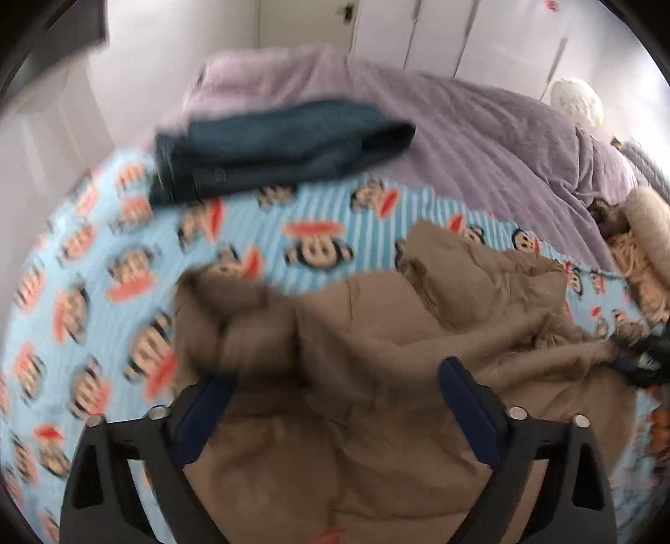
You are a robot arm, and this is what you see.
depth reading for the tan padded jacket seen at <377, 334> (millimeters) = 201
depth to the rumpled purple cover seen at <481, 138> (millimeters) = 563
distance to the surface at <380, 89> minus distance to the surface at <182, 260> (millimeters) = 281
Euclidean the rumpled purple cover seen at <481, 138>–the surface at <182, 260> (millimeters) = 765
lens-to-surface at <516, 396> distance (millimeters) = 177
